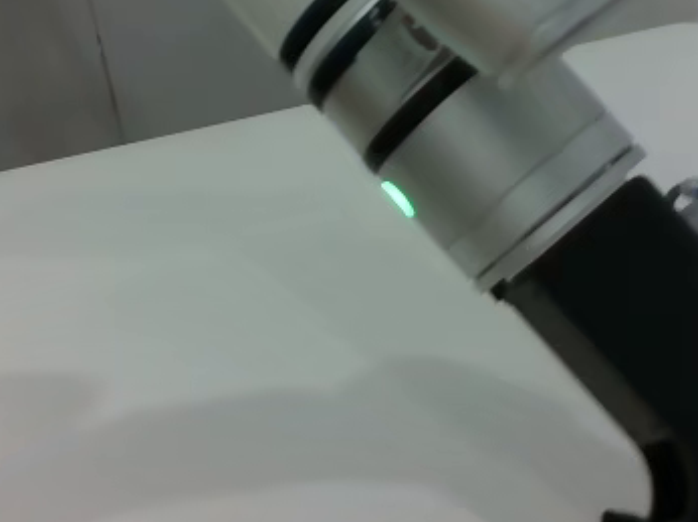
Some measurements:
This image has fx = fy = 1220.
**Question:** Range to point (x=202, y=132) (inches)?
**Answer:** 29.8 in

**Question:** What is the distance between the camera and point (x=430, y=454) (inches)?
**Answer:** 18.0 in

**Question:** Checking: how far is point (x=402, y=224) from my camera right now (inches)?
**Answer:** 24.4 in

**Question:** Quick one: point (x=61, y=289) nearer the lens than point (x=9, y=109)? (Y/N)
**Answer:** Y

**Question:** Give the 3D distance separating point (x=9, y=109) and point (x=588, y=254). Answer in inches.
**Answer:** 58.4 in

**Question:** What's the distance between point (x=402, y=224) and point (x=430, y=454) (inches)?
**Answer:** 7.3 in

**Question:** Let me know the depth of point (x=588, y=254). Answer in inches.
**Answer:** 12.1 in

